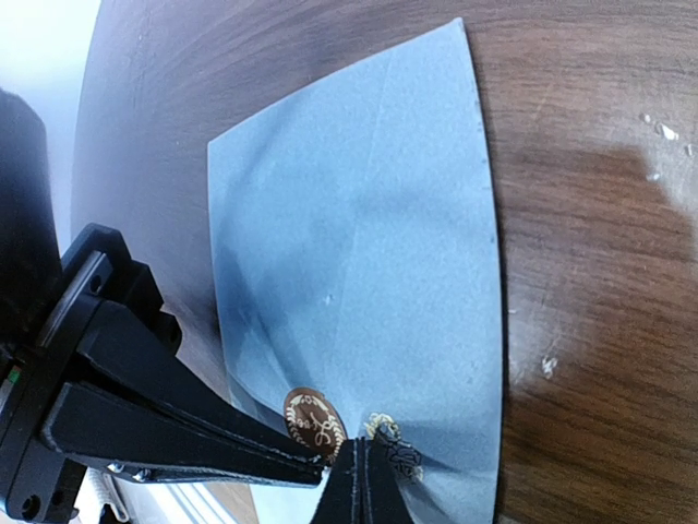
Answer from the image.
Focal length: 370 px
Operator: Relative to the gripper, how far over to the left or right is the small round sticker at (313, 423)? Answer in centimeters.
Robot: 1.5 centimeters left
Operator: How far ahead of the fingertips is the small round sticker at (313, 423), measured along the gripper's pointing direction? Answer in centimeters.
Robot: ~1.7 centimeters
